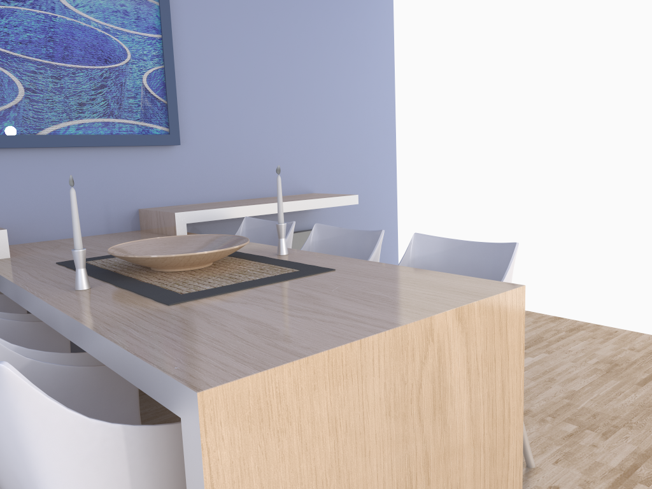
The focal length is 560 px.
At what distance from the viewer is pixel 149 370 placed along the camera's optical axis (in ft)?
3.47

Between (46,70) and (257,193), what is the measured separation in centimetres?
143

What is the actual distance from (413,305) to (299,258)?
0.80 metres

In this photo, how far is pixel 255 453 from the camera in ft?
3.29

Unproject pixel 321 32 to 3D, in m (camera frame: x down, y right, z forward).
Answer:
(-1.49, -0.03, 3.97)

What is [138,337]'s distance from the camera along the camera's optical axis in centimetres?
122

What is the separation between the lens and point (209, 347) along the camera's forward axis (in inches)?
44.6

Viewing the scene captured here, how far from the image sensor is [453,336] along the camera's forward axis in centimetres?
136

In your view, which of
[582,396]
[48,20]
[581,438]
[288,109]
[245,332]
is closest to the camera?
[245,332]

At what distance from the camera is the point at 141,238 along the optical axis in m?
2.87

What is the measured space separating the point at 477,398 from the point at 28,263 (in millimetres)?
1793

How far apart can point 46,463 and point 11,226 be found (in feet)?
7.29

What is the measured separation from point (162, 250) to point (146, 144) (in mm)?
1204

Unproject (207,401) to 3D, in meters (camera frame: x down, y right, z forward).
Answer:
(0.26, -0.20, 0.93)

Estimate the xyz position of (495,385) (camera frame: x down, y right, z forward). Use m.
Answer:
(0.38, 0.45, 1.50)

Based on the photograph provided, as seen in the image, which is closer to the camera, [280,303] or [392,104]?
[280,303]

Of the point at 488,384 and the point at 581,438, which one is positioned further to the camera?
the point at 581,438

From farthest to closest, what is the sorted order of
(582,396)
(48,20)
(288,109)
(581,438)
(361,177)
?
(361,177) > (288,109) > (48,20) > (582,396) > (581,438)

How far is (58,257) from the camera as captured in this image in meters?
2.36

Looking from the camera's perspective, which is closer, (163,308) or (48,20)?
(163,308)

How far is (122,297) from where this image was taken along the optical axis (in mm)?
1605

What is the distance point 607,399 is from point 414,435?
5.14ft

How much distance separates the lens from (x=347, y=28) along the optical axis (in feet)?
13.5
